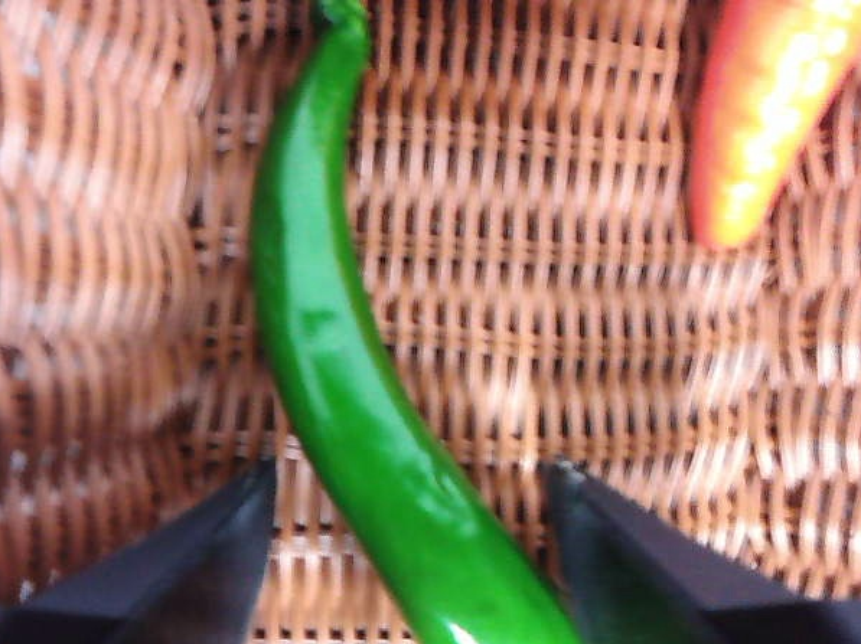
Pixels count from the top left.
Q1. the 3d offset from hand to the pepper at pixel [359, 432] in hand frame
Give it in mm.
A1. 11 mm to the left / 16 mm up / 1 mm back

